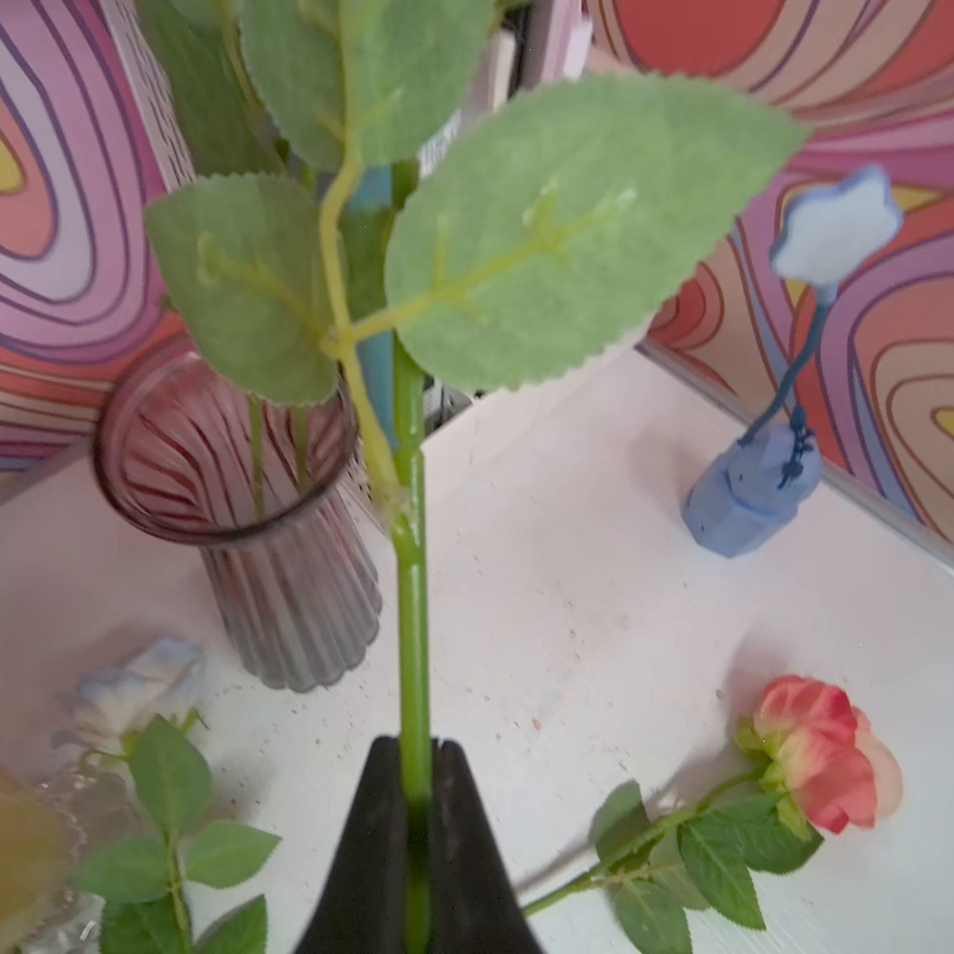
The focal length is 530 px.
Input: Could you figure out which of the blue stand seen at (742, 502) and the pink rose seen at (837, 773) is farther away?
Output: the blue stand
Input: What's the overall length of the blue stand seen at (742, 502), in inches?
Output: 4.1 in
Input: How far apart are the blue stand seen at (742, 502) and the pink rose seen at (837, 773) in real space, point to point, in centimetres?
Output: 16.0 cm
